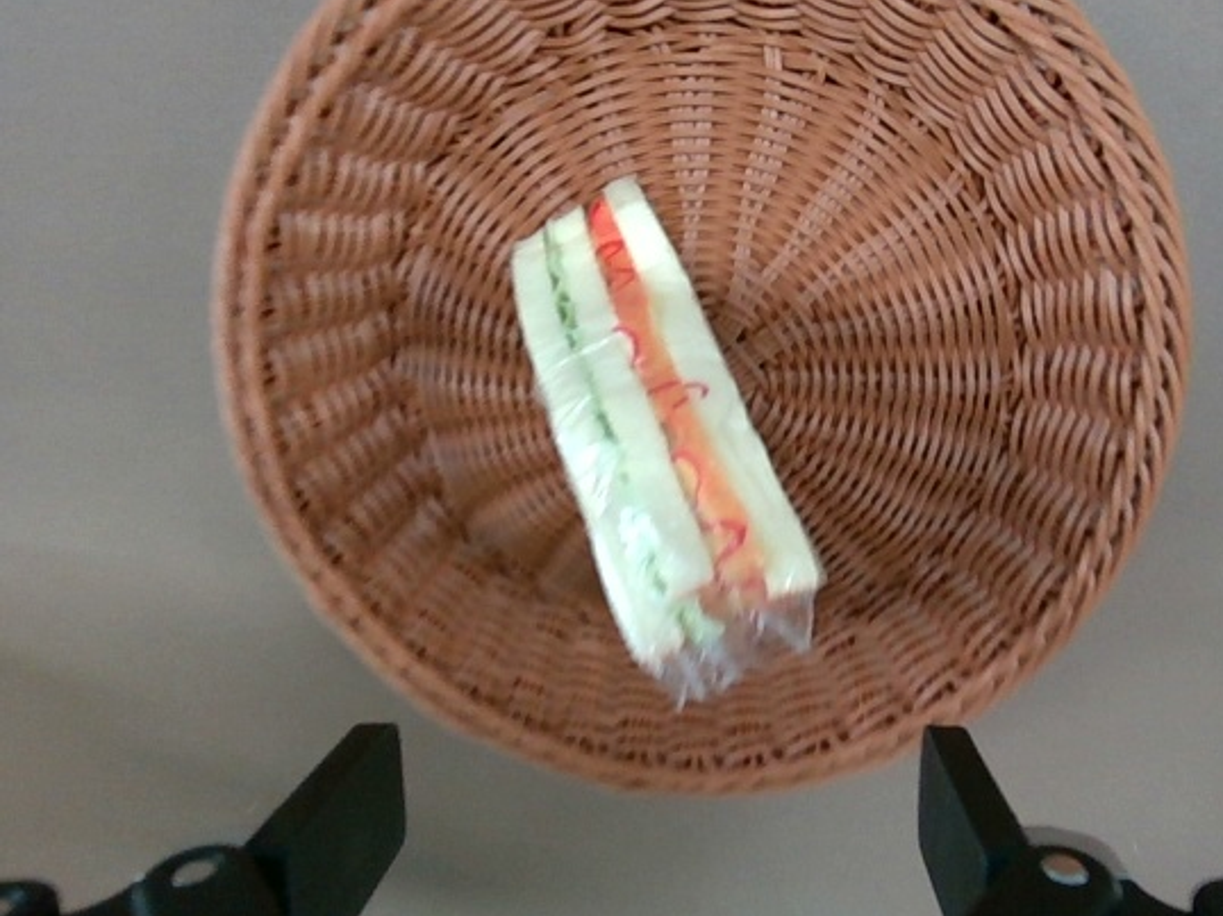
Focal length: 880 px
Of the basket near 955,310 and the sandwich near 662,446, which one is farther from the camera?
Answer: The basket.
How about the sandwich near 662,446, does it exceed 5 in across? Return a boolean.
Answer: False
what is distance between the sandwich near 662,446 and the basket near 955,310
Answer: 12.8 cm.
